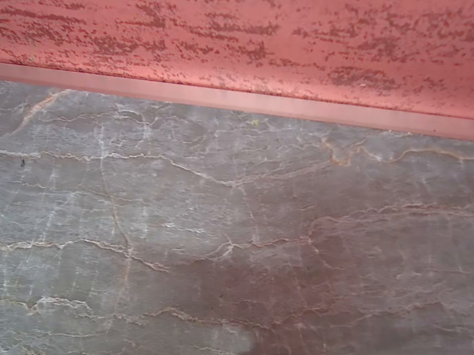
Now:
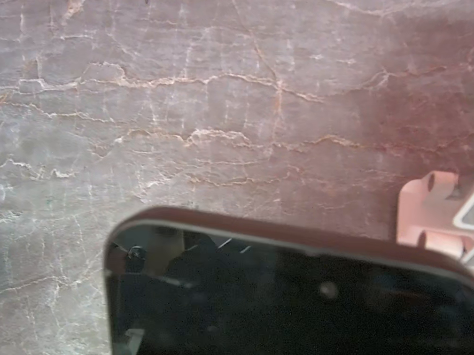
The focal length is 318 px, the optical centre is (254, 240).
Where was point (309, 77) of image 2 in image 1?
[158, 246]
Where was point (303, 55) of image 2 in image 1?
[156, 223]
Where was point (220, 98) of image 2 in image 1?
[72, 265]
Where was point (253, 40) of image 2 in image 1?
[113, 206]
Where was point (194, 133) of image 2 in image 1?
[40, 300]
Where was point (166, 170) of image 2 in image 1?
[5, 341]
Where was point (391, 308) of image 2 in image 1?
moved
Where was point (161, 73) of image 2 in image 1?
[21, 237]
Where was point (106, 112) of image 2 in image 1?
out of view
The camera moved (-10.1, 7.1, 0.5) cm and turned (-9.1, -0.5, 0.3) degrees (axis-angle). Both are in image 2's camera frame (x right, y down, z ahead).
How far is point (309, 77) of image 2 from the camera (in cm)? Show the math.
Match in image 1: (158, 246)
Lens distortion: small, but non-square pixels can throw off triangulation
Depth by eye: about 21.2 cm
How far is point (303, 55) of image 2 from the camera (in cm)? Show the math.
Match in image 1: (156, 223)
Lens distortion: small, but non-square pixels can throw off triangulation
Depth by eye: about 21.5 cm
